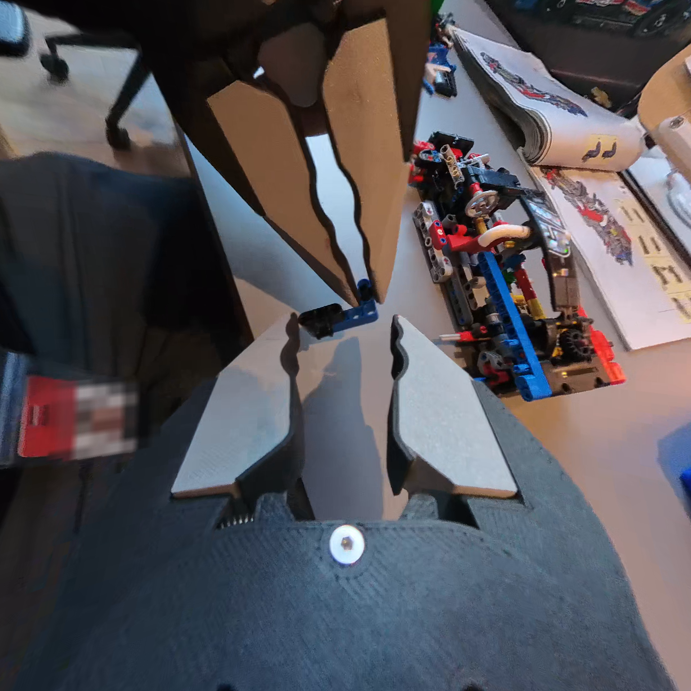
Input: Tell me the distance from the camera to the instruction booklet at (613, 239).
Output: Roughly 0.35 m.
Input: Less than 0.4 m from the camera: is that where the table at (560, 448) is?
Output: Yes.
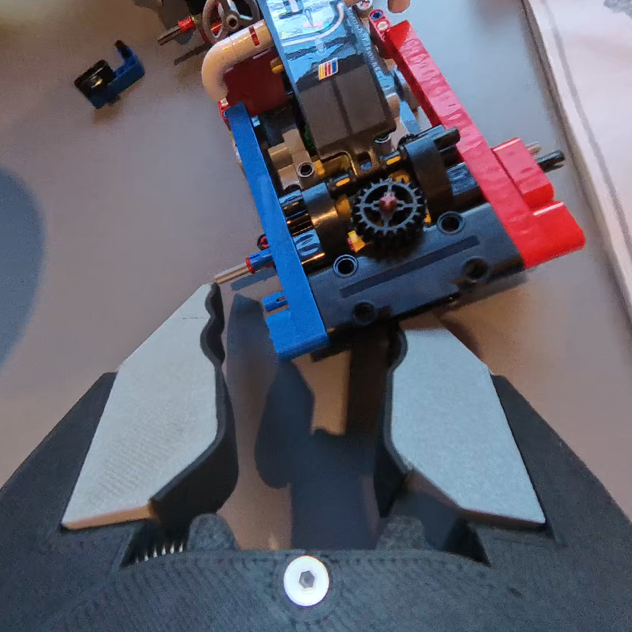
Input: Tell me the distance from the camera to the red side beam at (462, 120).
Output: Roughly 0.12 m.
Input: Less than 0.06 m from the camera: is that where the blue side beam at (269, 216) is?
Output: No.
